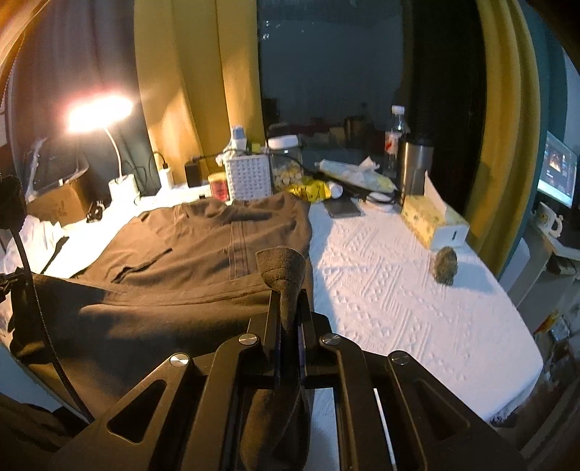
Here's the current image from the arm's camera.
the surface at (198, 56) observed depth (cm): 37.0
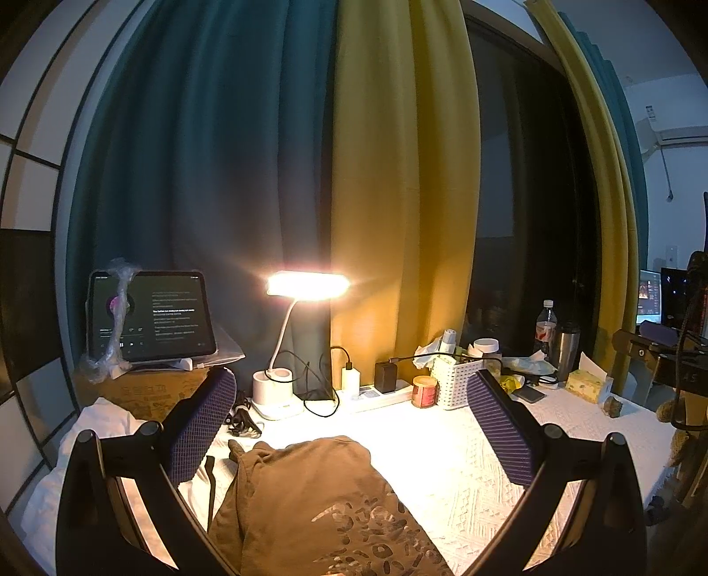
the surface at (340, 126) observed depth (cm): 48.7
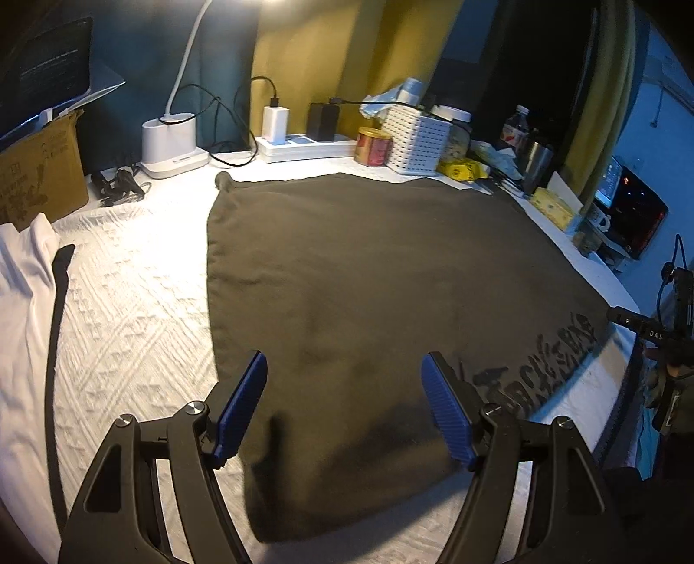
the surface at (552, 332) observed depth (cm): 22.0
